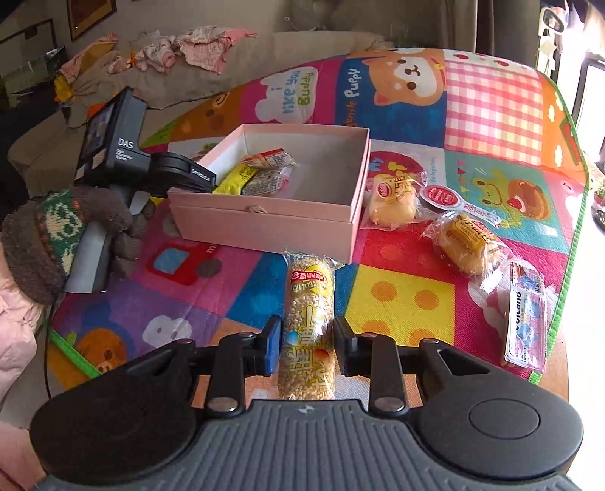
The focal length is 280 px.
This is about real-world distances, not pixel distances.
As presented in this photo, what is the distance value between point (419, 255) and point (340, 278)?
0.09 m

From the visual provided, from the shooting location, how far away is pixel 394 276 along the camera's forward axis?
10.43 inches

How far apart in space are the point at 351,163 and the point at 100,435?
0.40 m

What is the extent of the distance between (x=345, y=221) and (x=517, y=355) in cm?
18.6

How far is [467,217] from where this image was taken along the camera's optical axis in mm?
264

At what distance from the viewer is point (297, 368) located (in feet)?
0.37

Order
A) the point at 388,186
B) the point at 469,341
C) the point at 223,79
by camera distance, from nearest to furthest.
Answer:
the point at 469,341, the point at 388,186, the point at 223,79

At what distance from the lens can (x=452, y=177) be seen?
385 millimetres

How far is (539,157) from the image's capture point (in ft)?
1.18

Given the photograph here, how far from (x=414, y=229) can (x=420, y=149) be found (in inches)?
8.15

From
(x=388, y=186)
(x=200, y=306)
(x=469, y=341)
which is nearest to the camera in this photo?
(x=469, y=341)

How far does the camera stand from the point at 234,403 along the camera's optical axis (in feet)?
0.19

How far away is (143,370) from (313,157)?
378 mm

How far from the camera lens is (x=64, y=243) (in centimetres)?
17.2

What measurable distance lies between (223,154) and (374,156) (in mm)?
238

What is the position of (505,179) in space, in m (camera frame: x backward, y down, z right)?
(-0.365, -0.123, 0.321)

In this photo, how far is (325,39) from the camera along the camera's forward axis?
0.86 metres

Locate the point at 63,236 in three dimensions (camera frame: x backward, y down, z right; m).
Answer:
(-0.170, -0.016, -0.203)

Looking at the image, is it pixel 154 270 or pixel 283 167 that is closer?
pixel 154 270

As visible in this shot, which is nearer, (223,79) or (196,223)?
(196,223)

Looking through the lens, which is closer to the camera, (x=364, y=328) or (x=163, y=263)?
(x=364, y=328)

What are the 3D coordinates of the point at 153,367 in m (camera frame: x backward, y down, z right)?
(-0.072, 0.034, -0.047)

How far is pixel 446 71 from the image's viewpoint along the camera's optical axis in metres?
0.38
